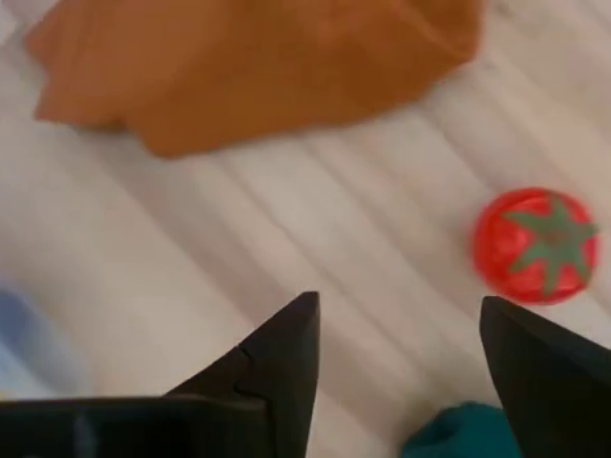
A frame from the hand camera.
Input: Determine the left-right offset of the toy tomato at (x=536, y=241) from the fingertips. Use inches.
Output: Right 2.5 inches.
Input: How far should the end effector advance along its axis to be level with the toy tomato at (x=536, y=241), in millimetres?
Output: 73 millimetres.
